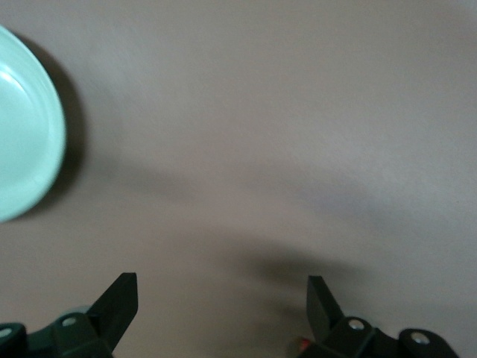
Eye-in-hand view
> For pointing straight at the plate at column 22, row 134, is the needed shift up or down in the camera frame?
Shift up, then it points at the plate at column 22, row 134.
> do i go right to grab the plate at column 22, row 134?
no
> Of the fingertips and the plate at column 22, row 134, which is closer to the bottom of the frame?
The fingertips are nearer the bottom of the frame than the plate at column 22, row 134.
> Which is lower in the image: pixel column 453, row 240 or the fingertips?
The fingertips are lower in the image.
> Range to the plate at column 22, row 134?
Its depth is about 0.289 m.
